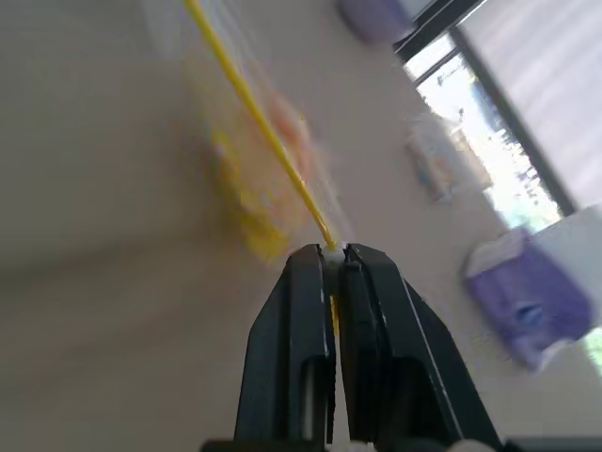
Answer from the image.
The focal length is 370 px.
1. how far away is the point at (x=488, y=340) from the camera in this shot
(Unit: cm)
It's about 34.5 cm away.
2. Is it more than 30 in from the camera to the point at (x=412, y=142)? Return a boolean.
False
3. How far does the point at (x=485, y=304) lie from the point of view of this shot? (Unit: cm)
Roughly 35.4 cm from the viewpoint.
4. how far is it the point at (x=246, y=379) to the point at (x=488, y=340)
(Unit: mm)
It's about 349 mm.
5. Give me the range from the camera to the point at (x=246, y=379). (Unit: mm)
Around 61 mm.
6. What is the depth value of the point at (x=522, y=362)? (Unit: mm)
Approximately 365 mm.
